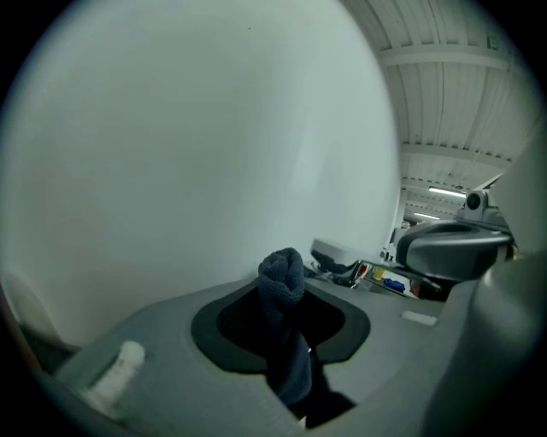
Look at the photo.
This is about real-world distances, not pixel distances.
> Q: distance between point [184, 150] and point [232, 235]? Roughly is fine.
0.08 m.
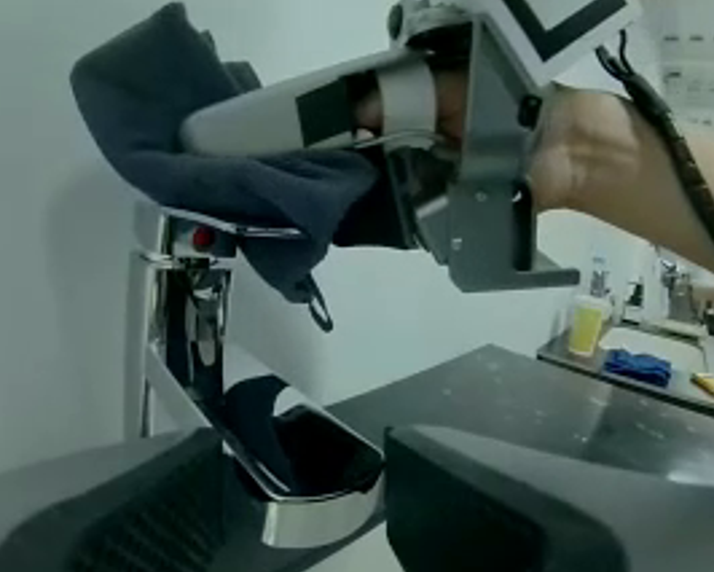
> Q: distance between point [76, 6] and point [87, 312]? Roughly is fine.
0.17 m.
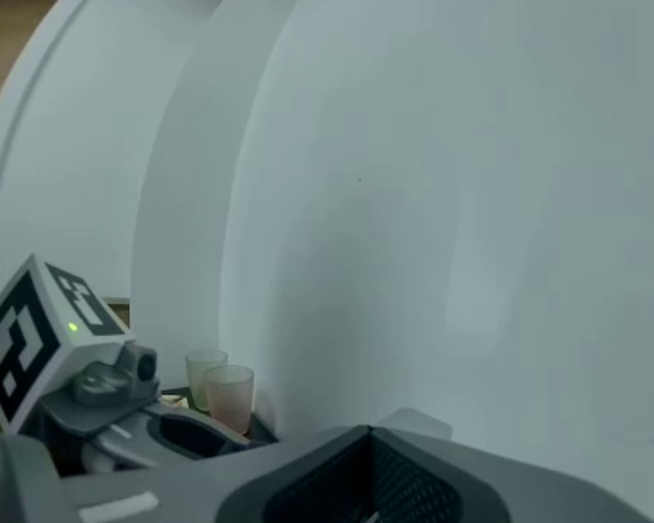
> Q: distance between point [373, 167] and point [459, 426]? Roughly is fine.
0.27 m.
